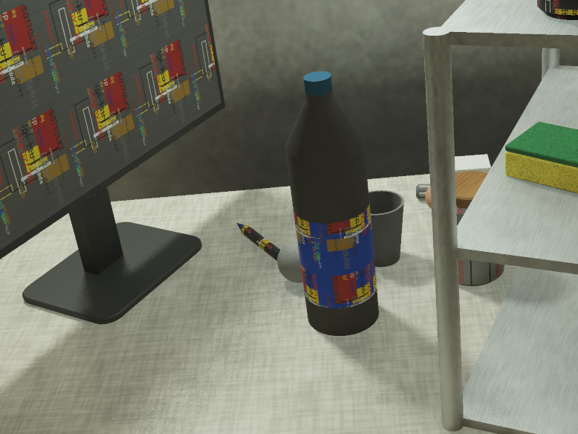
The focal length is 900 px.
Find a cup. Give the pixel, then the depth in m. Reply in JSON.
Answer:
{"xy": [386, 226], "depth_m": 1.160}

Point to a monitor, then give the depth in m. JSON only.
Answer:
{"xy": [91, 130], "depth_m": 1.177}

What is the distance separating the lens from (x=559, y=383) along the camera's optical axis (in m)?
0.94

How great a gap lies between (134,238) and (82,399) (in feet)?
1.13

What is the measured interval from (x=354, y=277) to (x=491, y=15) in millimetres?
391

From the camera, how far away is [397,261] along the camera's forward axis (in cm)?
120.4

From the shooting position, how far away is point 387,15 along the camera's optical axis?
5.383 feet

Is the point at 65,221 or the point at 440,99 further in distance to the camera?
the point at 65,221

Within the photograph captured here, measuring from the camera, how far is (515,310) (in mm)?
1062

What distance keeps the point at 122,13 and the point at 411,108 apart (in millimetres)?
704

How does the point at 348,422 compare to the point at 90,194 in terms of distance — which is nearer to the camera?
the point at 348,422

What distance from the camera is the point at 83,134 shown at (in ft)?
3.83

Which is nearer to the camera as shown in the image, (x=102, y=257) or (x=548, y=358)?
(x=548, y=358)

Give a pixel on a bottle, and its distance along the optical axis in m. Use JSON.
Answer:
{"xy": [332, 213], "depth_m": 0.996}

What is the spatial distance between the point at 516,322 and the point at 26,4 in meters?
0.68

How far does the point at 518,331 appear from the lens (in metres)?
1.03

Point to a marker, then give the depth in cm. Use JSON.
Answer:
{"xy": [259, 241], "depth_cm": 126.9}

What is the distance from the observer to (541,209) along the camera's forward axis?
2.817 feet

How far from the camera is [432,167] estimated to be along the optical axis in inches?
30.59

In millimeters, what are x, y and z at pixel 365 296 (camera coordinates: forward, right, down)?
(1062, 90, 93)

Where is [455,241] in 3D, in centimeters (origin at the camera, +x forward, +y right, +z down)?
(81.1, 14.9, 2.2)
